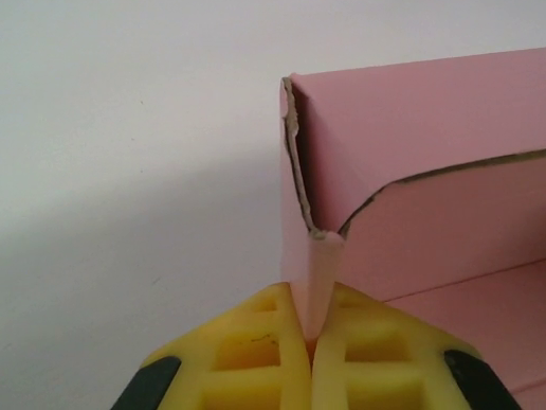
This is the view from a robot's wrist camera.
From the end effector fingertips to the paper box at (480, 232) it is 80 mm.
